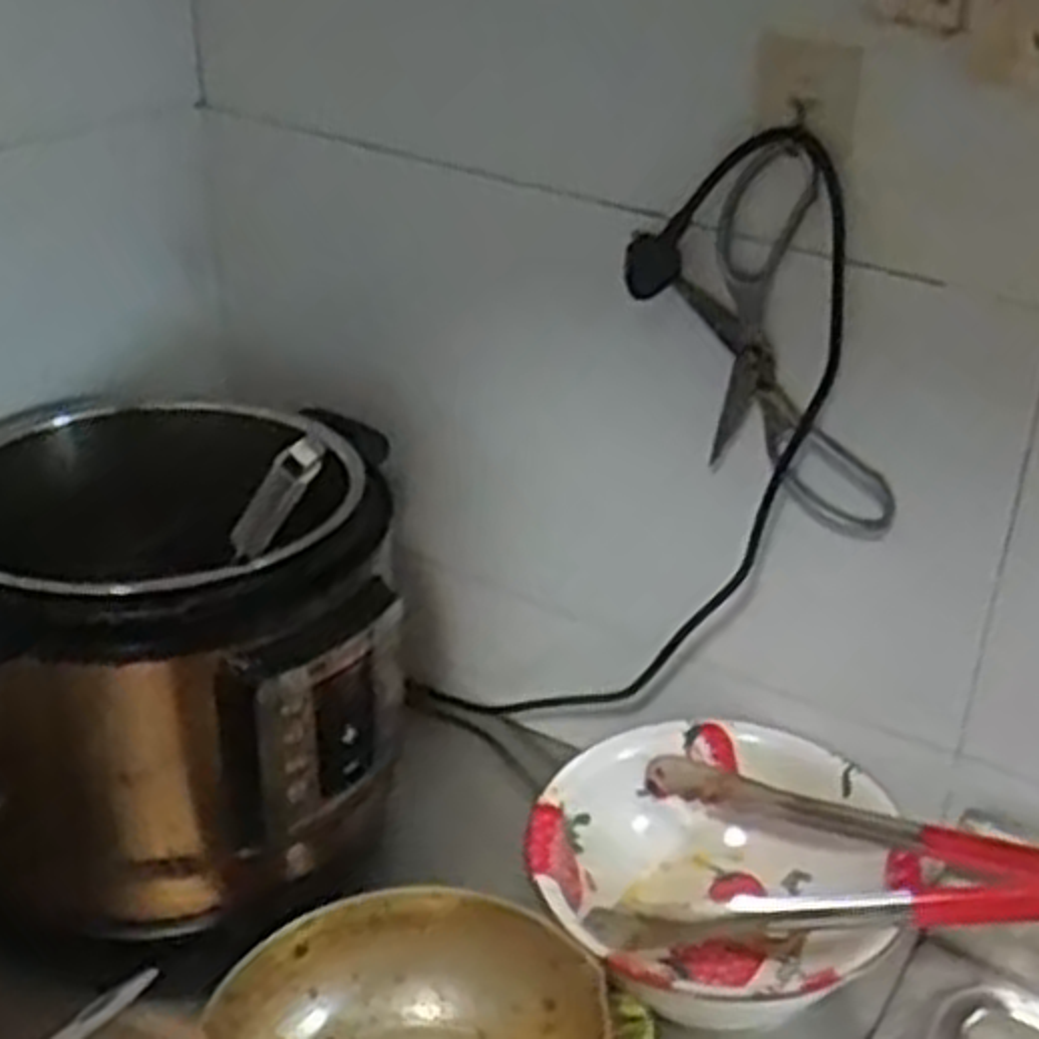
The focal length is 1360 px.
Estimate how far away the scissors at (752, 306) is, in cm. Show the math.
Edges: (772, 144), (863, 536)
Actual size across the view ≈ 23.6 cm
Size in pixels = √((863 − 772)² + (536 − 144)²) = 402 px
Distance from the camera = focal length × actual size ÷ size in pixels = 1360 × 23.6 ÷ 402 = 79.8 cm
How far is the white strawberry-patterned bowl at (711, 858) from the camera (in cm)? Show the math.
Edges: (526, 874), (886, 874)
Actual size across the view ≈ 22.5 cm
Size in pixels = 886 − 526 = 360 px
Distance from the camera = focal length × actual size ÷ size in pixels = 1360 × 22.5 ÷ 360 = 85.0 cm
